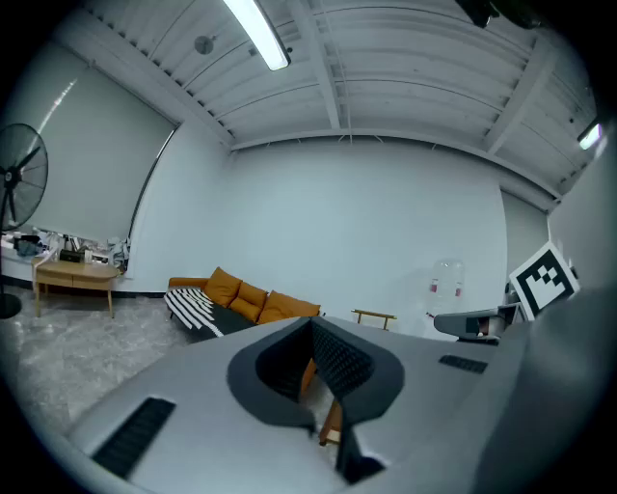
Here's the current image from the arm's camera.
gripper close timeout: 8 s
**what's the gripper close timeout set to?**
8 s

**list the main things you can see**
gripper, sofa, striped throw, wooden table, fan, ceiling lights, black-and-white marker tag

**Hey, which is nearer the camera, pixel [212, 313] or pixel [357, 368]? Reply in plain English.**
Pixel [212, 313] and pixel [357, 368] differ in depth, and the closer of them is pixel [357, 368].

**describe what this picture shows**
A fisheye view past a gripper into a white-walled room with seating, a wooden table and a fan.

**How distant is the sofa at pixel [257, 301] from pixel [332, 207]? Answer in m. Reply in plain English.**
distance from pixel [332, 207] to the sofa at pixel [257, 301] is roughly 1.23 m

**What distance separates the sofa at pixel [257, 301] from the camera? Answer in m. Reply in plain English.**
The camera sees the sofa at pixel [257, 301] at a depth of 1.38 m.

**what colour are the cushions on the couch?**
orange-brown

**what's the gap in depth from pixel [395, 327] to pixel [273, 193]
Answer in m. Reply in plain English.**
Along the optical axis, pixel [273, 193] is offset behind pixel [395, 327] by 0.67 m.

